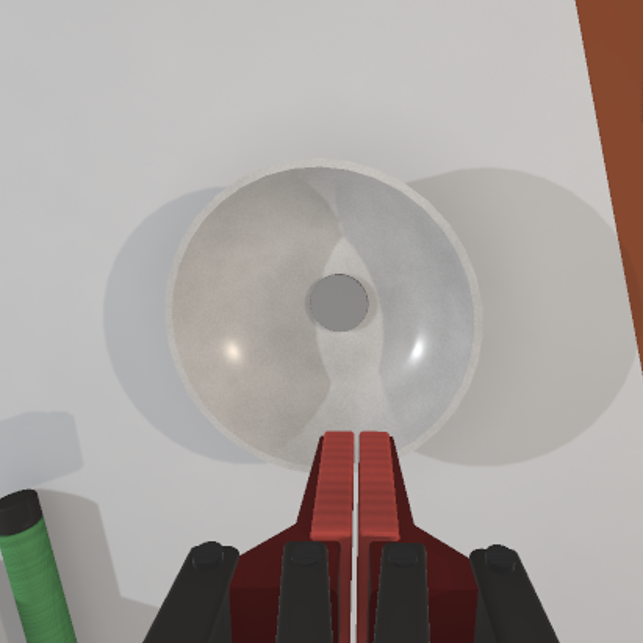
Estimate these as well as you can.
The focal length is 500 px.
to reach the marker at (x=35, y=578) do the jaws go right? no
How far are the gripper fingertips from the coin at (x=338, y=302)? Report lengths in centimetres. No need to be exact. 10 cm
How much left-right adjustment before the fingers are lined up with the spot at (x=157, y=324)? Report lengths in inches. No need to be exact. left by 4 in
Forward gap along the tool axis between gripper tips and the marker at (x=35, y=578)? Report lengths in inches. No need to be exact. 4 in
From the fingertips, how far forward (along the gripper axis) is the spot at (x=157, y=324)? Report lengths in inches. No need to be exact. 4 in
